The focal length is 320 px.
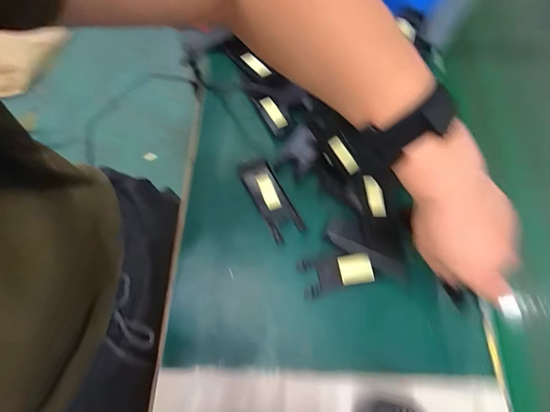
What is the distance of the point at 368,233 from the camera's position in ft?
1.15

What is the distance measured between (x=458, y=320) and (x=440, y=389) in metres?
0.07

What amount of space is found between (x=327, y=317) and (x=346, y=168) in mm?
172

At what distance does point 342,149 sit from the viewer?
1.291 ft

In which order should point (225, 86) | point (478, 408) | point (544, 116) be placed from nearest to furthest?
point (478, 408)
point (225, 86)
point (544, 116)

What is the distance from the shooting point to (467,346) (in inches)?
13.31

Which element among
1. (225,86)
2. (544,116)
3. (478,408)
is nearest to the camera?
(478,408)

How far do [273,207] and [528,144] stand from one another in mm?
463

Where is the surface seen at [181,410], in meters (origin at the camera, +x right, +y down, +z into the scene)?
(-0.086, 0.188, 0.298)

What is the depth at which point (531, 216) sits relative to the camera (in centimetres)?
61.3

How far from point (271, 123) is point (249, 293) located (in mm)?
213

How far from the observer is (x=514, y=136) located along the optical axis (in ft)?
1.77

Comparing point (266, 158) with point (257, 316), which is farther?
point (266, 158)

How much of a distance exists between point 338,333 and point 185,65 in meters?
0.41

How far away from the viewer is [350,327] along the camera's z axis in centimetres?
33.9

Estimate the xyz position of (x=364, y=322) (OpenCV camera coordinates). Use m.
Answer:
(0.094, 0.122, 0.339)

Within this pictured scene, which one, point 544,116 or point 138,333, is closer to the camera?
point 138,333

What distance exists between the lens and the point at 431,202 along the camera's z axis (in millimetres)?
225

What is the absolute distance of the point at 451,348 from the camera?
1.104 ft

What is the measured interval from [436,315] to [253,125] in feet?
1.01

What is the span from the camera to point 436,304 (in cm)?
34.5

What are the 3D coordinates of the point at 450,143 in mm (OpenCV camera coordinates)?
(111, -39, 204)
